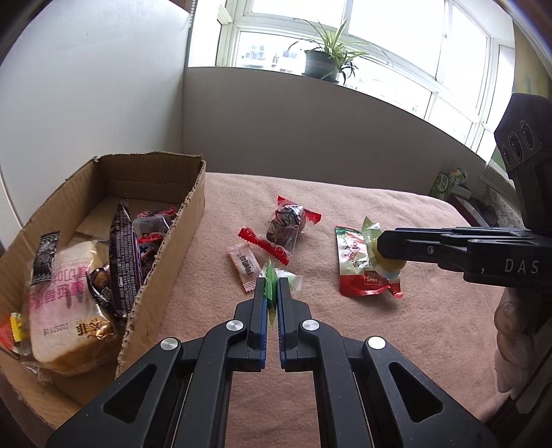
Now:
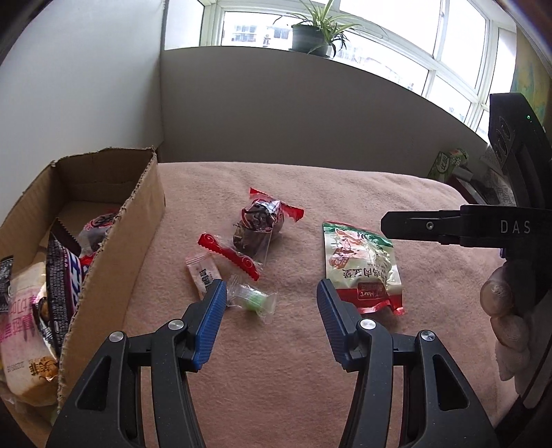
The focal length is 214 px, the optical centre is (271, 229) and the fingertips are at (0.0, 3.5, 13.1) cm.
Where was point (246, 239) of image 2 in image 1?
[278, 233]
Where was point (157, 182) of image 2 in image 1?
[203, 185]
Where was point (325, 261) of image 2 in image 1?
[338, 254]
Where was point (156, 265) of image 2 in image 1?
[200, 252]
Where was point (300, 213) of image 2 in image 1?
[318, 217]
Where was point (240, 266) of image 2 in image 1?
[273, 255]
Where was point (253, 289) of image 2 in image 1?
[284, 271]
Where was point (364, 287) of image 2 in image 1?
[369, 274]
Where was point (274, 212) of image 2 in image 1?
[299, 214]
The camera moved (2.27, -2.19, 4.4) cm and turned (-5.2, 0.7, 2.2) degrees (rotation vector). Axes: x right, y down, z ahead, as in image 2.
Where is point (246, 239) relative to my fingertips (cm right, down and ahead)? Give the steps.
In image 1: (278, 233)
Lens distortion: small
Corrected for the turn = (278, 233) rotated by (5.2, -0.7, -2.2) degrees = (275, 213)
Parallax in x = 275 - 246 = 29 px
Pixels from centre = 275 - 271 = 4 px
Depth = (focal length * move right - pixels from centre * move ahead) / parallax = (214 * 2.27 - 4 * 4.4) / 29 = (485.78 - 17.6) / 29 = 468.18 / 29 = 16.1 cm
Right of the camera = (x - centre x) * depth / focal length = (246 - 271) * 16.1 / 214 = -1.9 cm
Down from the camera = (y - centre y) * depth / focal length = (239 - 229) * 16.1 / 214 = 0.8 cm
From the fingertips = (right, down, depth) - fingertips = (-1.9, 0.8, 16.1) - (0.0, 3.5, 13.1) = (-1.9, -2.7, 3.0) cm
If I closed now, would that point be between the fingertips? no
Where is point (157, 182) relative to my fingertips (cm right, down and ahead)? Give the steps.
In image 1: (203, 185)
Lens distortion: too large to triangulate
Depth by eye: about 16.0 cm
Right of the camera: about -9.7 cm
Down from the camera: about -4.0 cm
From the fingertips = (right, down, depth) - fingertips = (-9.7, -4.0, 16.0) - (0.0, 3.5, 13.1) = (-9.7, -7.5, 2.9) cm
If I closed now, would that point be between the fingertips? no
